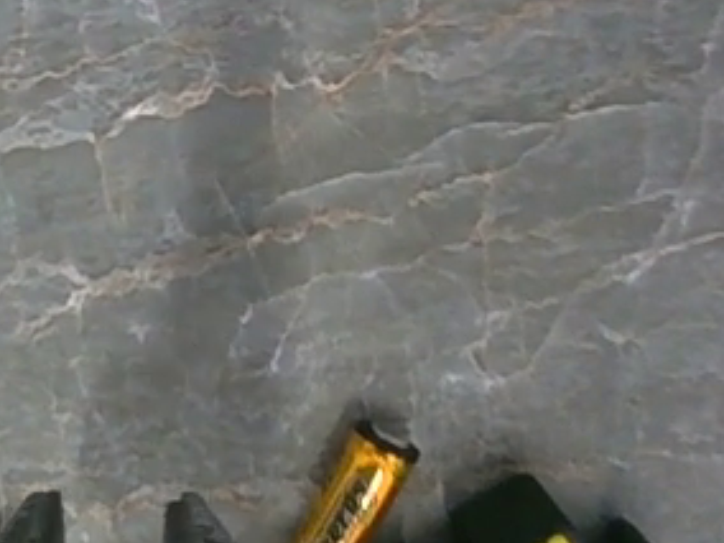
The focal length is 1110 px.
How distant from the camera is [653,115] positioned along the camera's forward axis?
0.16 m

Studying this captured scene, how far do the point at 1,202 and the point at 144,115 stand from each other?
0.02 meters

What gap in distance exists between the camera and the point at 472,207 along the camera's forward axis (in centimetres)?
16.2

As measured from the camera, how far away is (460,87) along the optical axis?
0.16 metres

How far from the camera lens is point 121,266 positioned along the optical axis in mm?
152

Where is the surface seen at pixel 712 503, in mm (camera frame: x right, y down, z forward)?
(53, 37, 183)

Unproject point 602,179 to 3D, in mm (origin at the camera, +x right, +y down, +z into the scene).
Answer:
(32, -12, 165)

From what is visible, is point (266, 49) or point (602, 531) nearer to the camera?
point (266, 49)

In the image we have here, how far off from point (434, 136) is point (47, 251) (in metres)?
0.06

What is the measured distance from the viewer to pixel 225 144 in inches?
5.96

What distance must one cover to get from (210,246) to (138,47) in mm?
29

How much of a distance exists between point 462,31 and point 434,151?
0.62 inches

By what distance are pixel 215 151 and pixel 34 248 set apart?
0.03 metres

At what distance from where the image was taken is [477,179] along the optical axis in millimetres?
161

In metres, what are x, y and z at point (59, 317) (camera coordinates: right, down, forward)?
(-0.043, 0.006, 0.152)

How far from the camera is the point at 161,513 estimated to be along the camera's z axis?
0.535 feet

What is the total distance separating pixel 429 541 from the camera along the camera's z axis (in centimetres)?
17.4

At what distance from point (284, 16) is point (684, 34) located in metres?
0.05

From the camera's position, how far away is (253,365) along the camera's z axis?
0.16m

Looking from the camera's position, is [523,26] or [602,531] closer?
[523,26]
